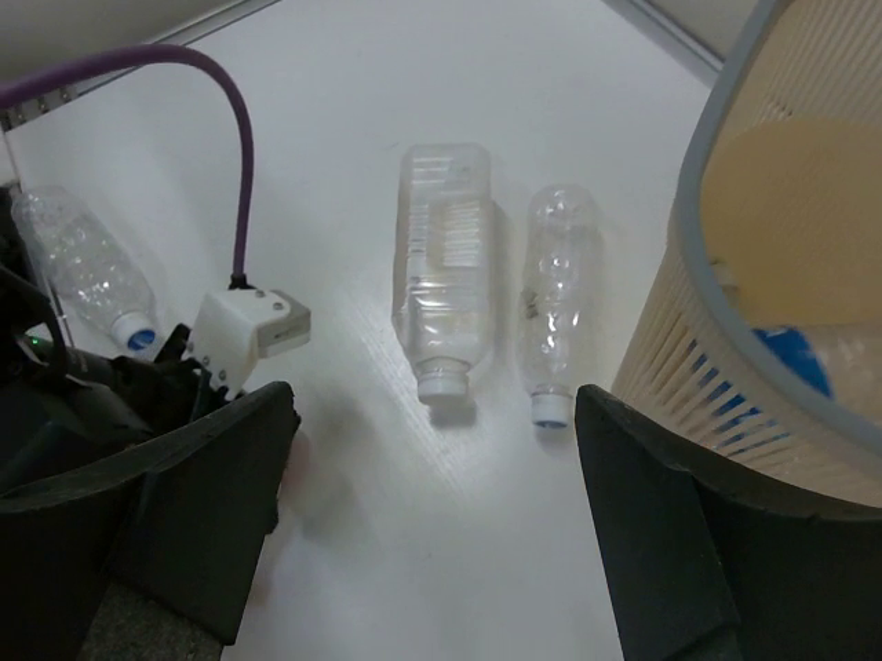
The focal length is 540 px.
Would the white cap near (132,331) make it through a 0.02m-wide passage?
no
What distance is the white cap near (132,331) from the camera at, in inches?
It's about 18.5in away.
